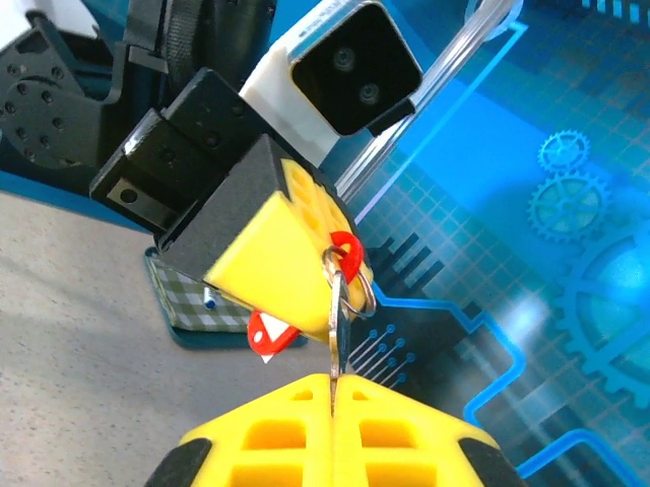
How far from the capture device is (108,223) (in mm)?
690

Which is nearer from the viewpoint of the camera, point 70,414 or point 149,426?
point 70,414

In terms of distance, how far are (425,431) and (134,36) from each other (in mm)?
233

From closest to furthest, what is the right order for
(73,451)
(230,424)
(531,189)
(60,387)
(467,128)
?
(230,424), (73,451), (60,387), (531,189), (467,128)

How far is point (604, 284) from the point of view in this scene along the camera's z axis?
0.61 metres

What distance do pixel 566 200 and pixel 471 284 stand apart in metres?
0.21

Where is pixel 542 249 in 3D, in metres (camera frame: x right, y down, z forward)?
(0.371, 0.003, 0.678)

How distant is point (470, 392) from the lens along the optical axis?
69.0 centimetres

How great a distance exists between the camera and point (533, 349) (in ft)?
2.12

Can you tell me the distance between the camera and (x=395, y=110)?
170 mm

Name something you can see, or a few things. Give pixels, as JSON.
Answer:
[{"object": "ring", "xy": [368, 294]}, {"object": "thin grey metal key", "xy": [334, 323]}]

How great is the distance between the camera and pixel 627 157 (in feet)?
2.07

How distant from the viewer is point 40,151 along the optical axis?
21.2 centimetres

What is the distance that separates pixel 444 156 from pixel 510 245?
0.802 ft

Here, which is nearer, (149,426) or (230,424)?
(230,424)

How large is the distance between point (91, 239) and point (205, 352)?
0.849 feet

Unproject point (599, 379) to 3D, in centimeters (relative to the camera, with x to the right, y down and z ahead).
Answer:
(40.3, 19.6, 58.0)

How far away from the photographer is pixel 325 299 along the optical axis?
111 millimetres
